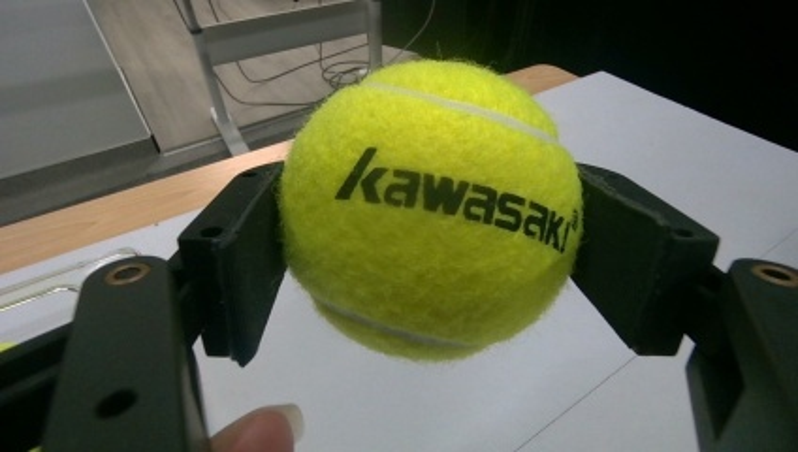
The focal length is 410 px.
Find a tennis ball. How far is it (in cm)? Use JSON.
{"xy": [430, 189], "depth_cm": 6.1}
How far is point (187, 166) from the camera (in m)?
1.563
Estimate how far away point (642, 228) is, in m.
0.077
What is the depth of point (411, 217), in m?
0.061
